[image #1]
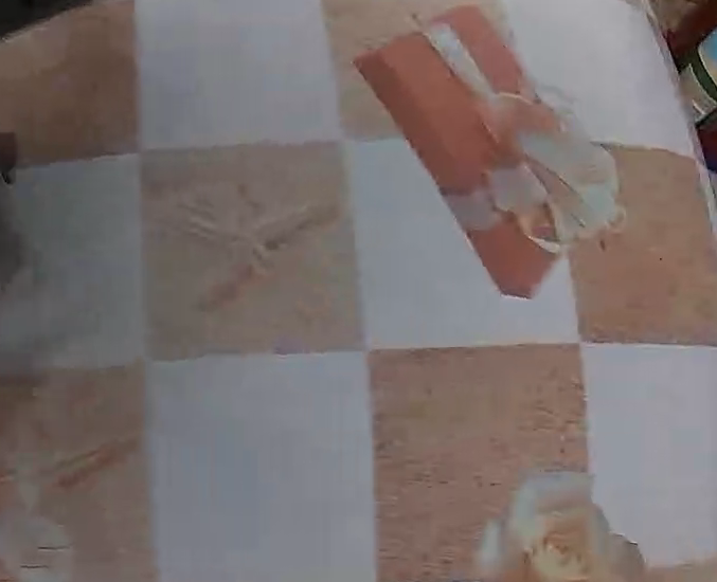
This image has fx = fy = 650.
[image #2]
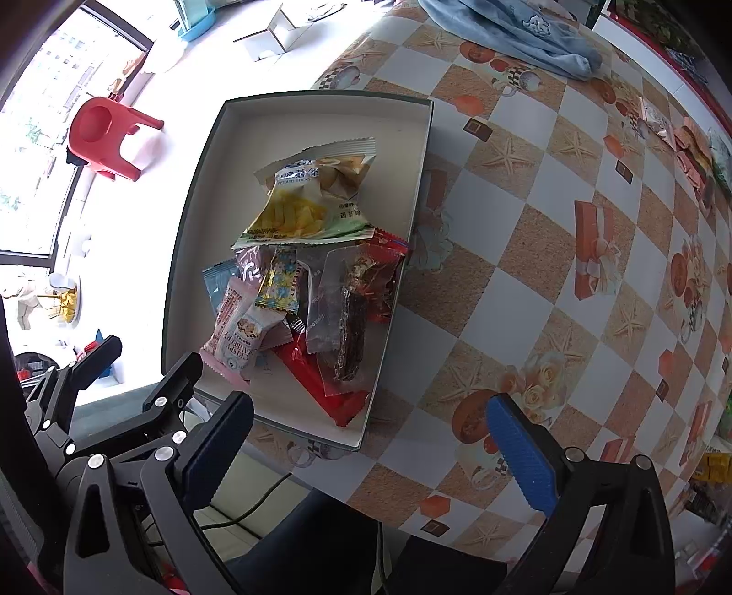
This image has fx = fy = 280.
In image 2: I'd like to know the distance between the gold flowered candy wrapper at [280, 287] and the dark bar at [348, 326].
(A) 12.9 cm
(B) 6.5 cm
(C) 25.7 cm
B
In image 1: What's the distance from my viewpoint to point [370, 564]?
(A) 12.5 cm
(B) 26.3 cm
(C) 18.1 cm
C
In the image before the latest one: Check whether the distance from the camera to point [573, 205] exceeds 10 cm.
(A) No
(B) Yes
B
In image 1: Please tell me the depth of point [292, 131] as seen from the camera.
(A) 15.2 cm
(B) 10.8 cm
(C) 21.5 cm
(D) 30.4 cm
C
